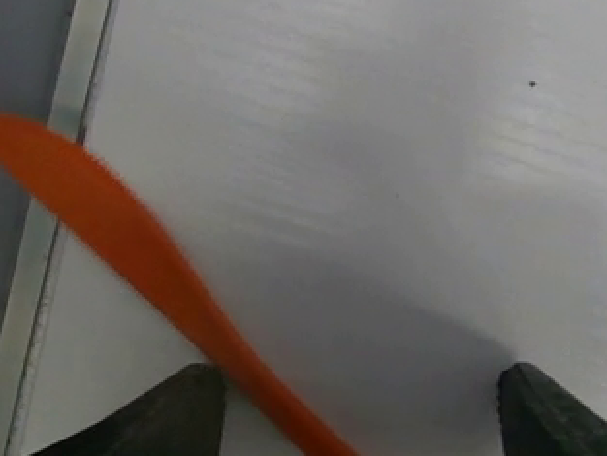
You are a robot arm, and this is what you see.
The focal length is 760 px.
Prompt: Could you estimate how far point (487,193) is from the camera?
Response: 5.5 inches.

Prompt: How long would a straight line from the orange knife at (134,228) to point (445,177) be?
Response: About 2.3 inches apart.

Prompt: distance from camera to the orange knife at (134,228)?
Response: Roughly 5.9 inches from the viewpoint.

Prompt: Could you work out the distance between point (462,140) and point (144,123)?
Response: approx 2.3 inches

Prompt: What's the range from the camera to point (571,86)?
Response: I'd say 5.3 inches.

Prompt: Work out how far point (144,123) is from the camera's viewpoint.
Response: About 5.8 inches.

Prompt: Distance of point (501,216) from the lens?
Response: That's 5.5 inches.

